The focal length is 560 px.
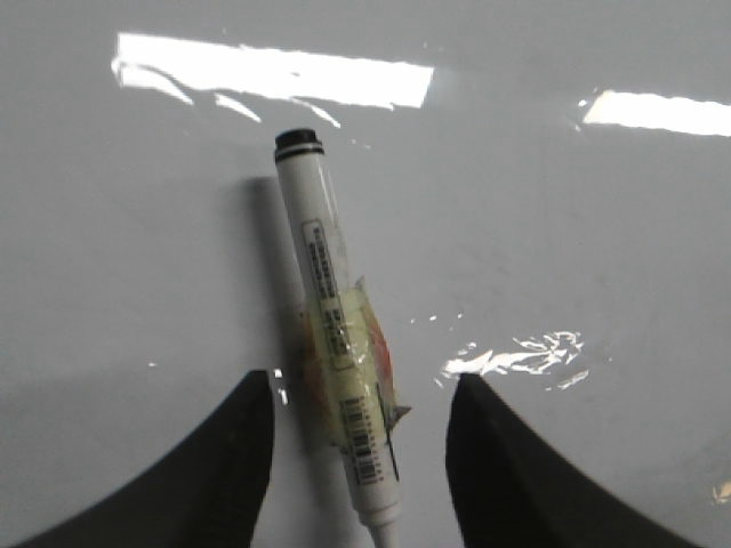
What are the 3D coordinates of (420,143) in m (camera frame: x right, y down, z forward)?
(0.021, -0.041, 0.215)

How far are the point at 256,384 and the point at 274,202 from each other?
0.300 feet

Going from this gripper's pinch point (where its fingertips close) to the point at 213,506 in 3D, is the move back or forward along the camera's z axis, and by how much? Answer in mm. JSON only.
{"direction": "back", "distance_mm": 47}

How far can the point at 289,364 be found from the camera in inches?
7.08

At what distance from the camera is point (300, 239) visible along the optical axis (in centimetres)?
17.0

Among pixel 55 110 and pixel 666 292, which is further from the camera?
pixel 666 292

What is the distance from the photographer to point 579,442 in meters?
0.23

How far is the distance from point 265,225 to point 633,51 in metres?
0.21

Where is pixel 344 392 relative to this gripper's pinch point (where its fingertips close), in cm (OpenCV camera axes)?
(-0.6, 0.8, 4.8)

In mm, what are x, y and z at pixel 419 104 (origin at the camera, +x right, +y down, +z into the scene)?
(21, -57, 217)

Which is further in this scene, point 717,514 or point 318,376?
point 717,514

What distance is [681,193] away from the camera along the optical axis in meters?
0.28

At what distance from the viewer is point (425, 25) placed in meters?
0.23

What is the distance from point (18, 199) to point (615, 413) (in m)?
0.23

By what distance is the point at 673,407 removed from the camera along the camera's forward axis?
9.90 inches

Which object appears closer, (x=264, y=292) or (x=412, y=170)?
(x=264, y=292)

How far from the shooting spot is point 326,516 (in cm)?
17.7

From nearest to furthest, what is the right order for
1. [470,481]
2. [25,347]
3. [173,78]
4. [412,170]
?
[470,481], [25,347], [173,78], [412,170]

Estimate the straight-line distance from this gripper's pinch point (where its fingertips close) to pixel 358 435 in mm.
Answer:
51

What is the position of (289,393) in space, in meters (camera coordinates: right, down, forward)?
(-0.024, 0.045, 0.178)

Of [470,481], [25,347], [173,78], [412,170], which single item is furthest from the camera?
[412,170]

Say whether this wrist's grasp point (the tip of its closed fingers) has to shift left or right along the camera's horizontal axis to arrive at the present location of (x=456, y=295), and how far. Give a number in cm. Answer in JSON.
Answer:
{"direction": "right", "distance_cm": 3.4}

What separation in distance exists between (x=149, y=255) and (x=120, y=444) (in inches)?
2.08

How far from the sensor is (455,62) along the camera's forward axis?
0.23m

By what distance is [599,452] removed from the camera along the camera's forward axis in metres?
0.23

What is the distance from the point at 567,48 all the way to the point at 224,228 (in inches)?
7.15

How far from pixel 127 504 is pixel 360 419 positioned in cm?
10.2
